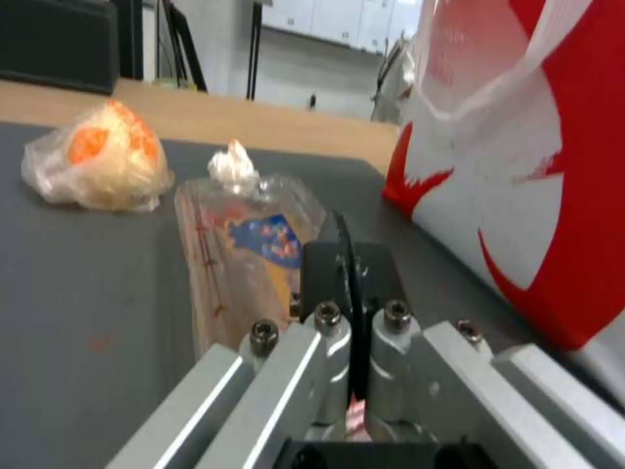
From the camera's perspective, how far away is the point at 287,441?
0.223ft

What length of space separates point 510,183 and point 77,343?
29.6 centimetres

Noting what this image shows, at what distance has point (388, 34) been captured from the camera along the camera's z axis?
302.3cm

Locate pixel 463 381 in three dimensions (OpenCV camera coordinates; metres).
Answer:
(0.033, 0.024, 0.069)

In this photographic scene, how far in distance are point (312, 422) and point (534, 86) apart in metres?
0.227

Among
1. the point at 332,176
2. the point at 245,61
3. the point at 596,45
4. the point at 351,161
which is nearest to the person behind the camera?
the point at 596,45

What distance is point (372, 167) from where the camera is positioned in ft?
1.657

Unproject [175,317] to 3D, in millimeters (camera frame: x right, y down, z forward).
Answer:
(-84, 37, 192)

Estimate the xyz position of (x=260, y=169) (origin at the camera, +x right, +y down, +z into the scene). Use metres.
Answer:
(-0.063, -0.061, 0.384)

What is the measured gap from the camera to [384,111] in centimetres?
223.4

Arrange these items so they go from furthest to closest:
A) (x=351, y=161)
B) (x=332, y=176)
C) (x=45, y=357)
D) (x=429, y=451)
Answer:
(x=351, y=161), (x=332, y=176), (x=45, y=357), (x=429, y=451)

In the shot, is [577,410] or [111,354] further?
[111,354]

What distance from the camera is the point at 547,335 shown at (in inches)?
9.71

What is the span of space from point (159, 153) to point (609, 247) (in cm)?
34.3

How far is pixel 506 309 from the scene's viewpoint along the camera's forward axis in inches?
10.95

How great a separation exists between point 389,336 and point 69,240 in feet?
0.767

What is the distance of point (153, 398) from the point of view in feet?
0.504

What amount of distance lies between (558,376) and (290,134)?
0.496 meters

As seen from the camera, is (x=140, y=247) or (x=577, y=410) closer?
(x=577, y=410)

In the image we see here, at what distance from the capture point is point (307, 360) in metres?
0.079

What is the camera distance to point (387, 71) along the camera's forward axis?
2230 millimetres

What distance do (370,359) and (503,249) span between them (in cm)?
21.7

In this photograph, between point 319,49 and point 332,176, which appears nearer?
point 332,176
